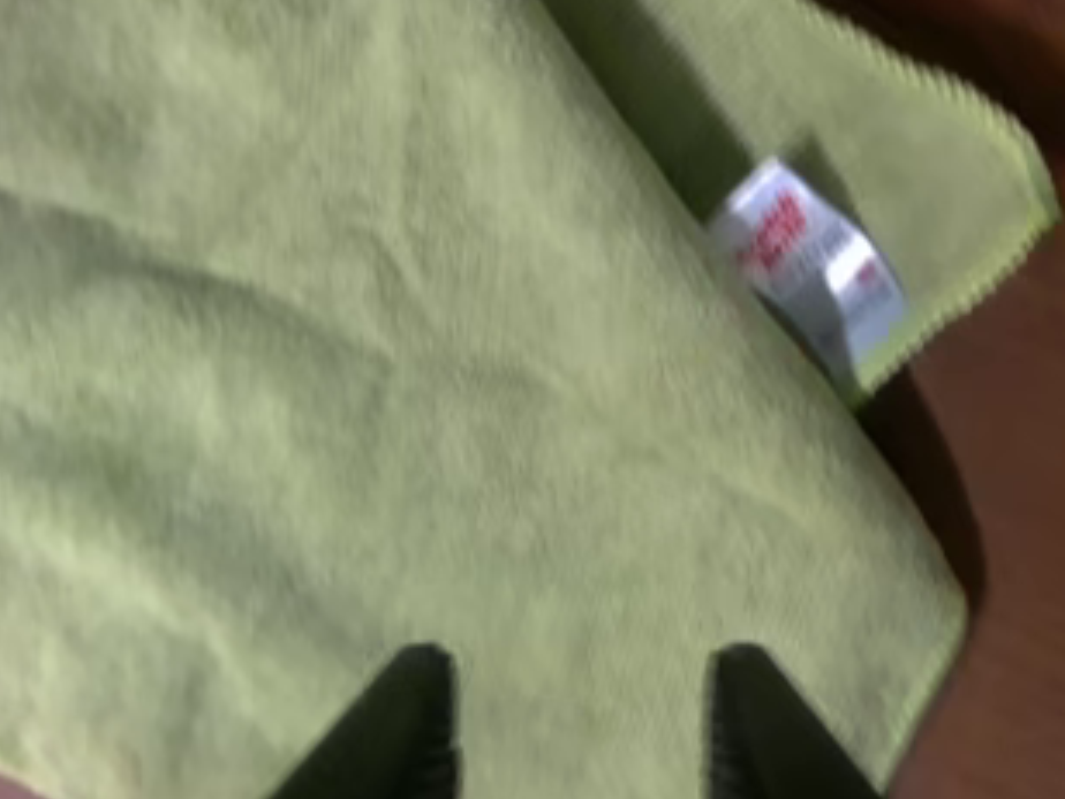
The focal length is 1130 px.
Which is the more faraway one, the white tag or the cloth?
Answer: the cloth
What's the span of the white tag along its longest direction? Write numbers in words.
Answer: four centimetres
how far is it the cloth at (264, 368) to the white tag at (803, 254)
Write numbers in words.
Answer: twelve centimetres
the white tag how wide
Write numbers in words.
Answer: two centimetres
